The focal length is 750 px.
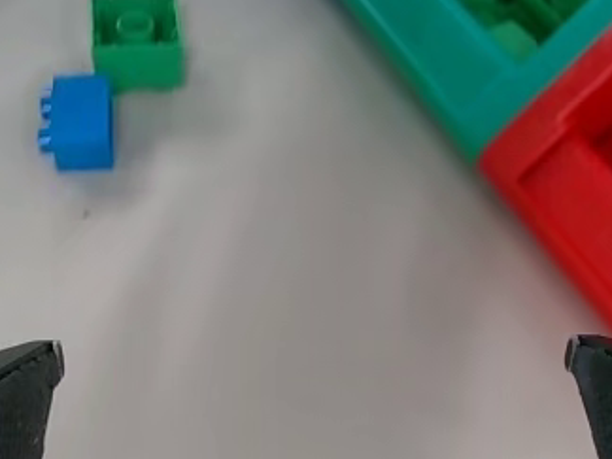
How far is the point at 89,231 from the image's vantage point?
24.0 cm

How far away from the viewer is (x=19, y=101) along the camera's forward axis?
269 millimetres

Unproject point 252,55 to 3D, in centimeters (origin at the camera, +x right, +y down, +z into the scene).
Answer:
(-2.1, -6.7, 29.8)

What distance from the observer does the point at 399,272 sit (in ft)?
0.807

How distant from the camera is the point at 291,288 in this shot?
9.35 inches

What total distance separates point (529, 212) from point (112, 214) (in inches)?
5.19

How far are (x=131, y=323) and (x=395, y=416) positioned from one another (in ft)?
0.273

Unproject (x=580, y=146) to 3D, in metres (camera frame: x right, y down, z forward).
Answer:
(0.081, -0.024, 0.226)

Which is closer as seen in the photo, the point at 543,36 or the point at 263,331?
the point at 263,331

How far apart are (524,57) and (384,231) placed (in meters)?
0.079

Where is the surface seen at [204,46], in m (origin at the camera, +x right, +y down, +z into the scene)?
(-0.039, -0.071, 0.297)

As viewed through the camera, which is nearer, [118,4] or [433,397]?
[433,397]

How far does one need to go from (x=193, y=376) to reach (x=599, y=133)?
5.74 inches

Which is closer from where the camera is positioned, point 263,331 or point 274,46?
point 263,331

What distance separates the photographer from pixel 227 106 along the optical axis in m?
0.280

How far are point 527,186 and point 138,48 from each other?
0.137 m

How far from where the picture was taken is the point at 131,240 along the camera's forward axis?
0.240 metres

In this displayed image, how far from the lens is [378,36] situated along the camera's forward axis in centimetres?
27.6

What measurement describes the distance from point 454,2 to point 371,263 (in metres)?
0.093

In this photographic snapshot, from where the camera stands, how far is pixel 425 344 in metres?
0.231

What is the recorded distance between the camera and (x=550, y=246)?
0.226 meters
